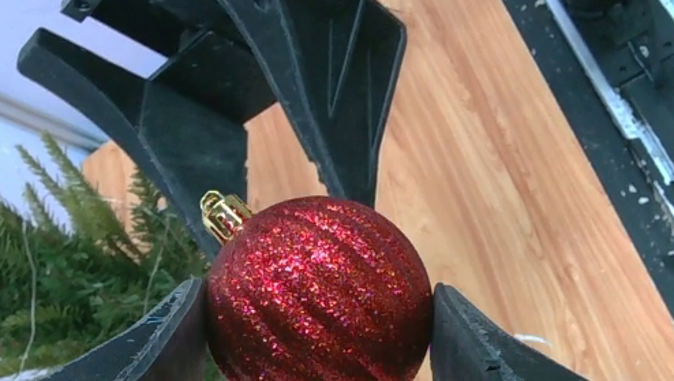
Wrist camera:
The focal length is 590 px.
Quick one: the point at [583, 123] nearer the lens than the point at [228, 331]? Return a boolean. false
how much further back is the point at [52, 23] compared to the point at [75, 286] The point at [52, 23] is farther by 46.5 cm.
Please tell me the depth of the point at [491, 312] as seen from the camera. Roughly 55.6 cm from the viewpoint.
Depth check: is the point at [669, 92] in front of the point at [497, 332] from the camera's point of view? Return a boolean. false
